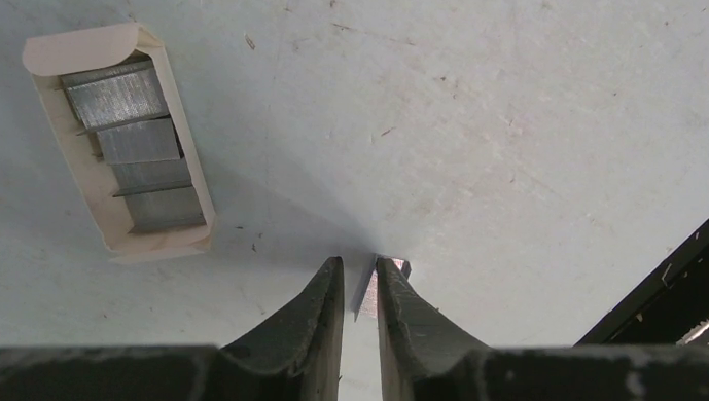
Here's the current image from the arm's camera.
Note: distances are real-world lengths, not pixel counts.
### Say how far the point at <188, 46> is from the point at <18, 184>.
About 7.2cm

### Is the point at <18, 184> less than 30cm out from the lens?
Yes

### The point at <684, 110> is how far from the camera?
About 13.7cm

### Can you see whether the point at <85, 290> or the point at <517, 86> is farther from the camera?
The point at <85, 290>

